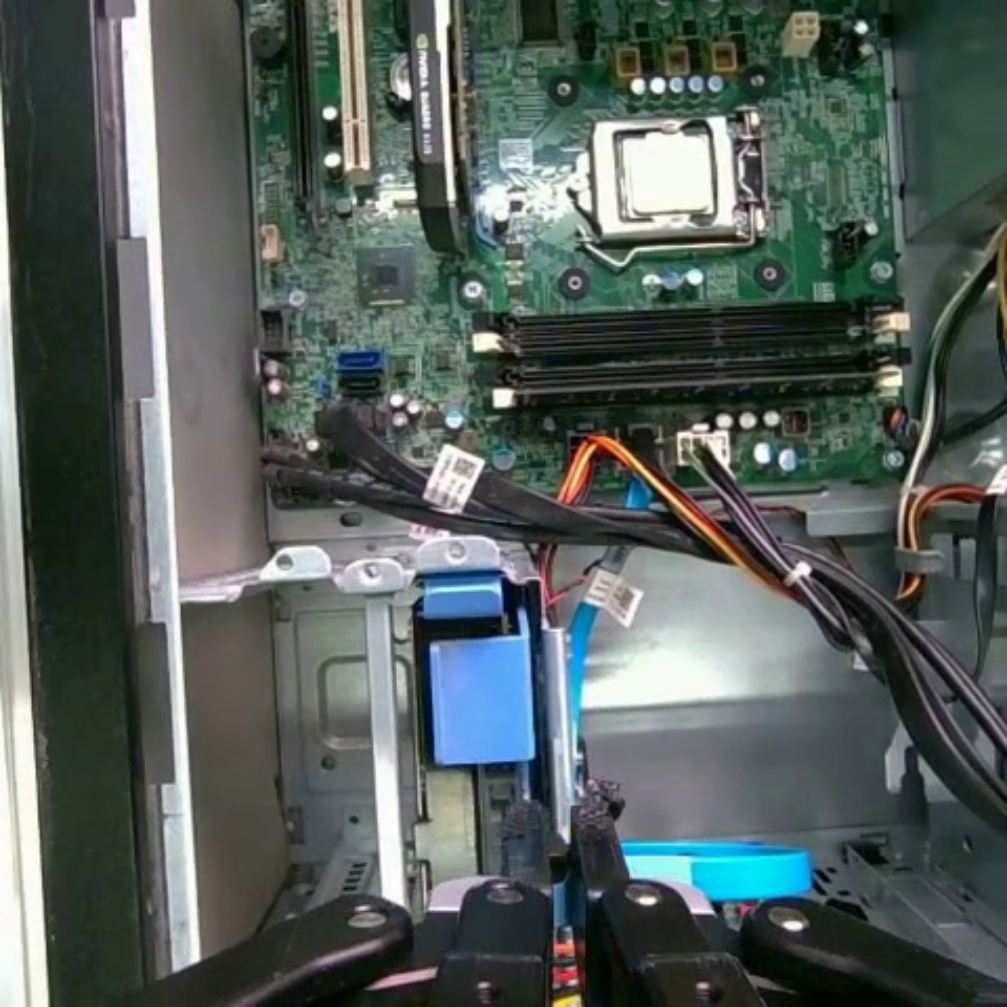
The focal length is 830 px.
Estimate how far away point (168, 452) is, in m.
0.16
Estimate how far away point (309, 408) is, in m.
0.31
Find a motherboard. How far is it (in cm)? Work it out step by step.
Location: (556, 221)
Endpoints: (261, 245), (894, 245)
Size in the image = 894 − 261 = 633 px
True size ≈ 24.3 cm
Distance from the camera = focal length × true size ÷ size in the image = 830 × 24.3 ÷ 633 = 31.9 cm
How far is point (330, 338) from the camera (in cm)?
31.3
